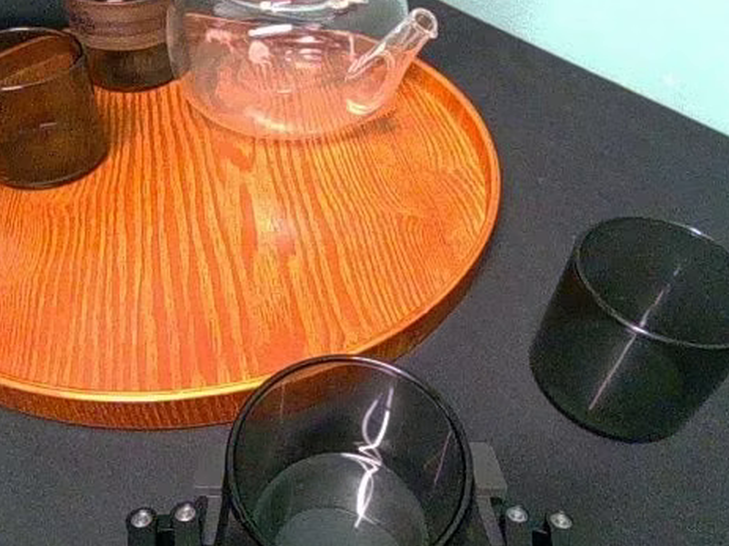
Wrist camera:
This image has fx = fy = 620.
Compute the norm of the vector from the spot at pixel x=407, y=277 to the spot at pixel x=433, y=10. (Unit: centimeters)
30.8cm

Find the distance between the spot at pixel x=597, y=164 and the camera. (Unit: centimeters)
35.9cm

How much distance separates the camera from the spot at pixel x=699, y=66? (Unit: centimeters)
39.9cm

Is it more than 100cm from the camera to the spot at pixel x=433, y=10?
Nope

